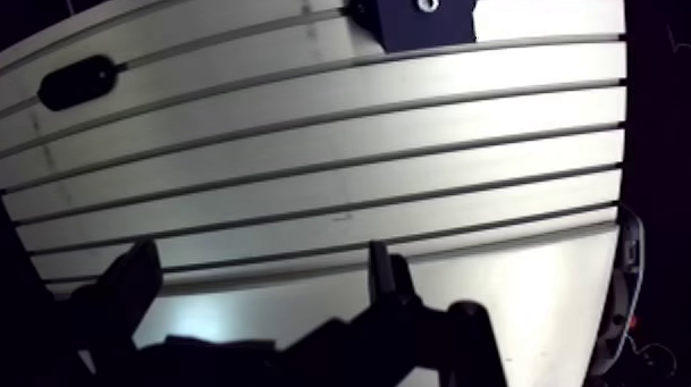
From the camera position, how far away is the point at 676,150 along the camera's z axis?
143.4cm

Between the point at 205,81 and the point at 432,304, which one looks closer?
the point at 205,81

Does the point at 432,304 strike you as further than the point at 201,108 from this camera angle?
Yes

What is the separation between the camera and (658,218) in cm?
156.6

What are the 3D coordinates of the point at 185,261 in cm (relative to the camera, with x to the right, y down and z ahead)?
(-19.4, 8.2, 49.9)

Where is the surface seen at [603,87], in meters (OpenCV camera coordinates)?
(0.278, -0.115, 0.401)

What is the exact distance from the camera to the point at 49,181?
45.6 centimetres

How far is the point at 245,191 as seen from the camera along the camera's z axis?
457 mm

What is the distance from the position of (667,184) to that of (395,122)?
1720 mm

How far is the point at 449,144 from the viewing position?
17.24 inches

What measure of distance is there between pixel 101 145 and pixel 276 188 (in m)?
0.21

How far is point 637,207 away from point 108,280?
76.16 inches

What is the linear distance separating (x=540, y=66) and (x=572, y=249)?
22.6cm

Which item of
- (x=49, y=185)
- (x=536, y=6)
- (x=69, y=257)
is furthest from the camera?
(x=69, y=257)

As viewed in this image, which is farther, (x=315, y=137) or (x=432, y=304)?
(x=432, y=304)

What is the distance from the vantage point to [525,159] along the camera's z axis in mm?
438

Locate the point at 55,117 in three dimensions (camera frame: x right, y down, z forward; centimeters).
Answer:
(-33.6, -9.0, 41.7)

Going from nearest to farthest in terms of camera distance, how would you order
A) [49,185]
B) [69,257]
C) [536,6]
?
[536,6] → [49,185] → [69,257]

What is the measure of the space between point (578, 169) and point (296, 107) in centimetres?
31.9

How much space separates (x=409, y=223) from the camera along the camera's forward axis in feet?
1.54

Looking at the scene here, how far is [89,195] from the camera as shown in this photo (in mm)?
460

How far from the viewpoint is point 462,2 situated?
0.31 meters

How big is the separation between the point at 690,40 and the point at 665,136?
1.372 ft
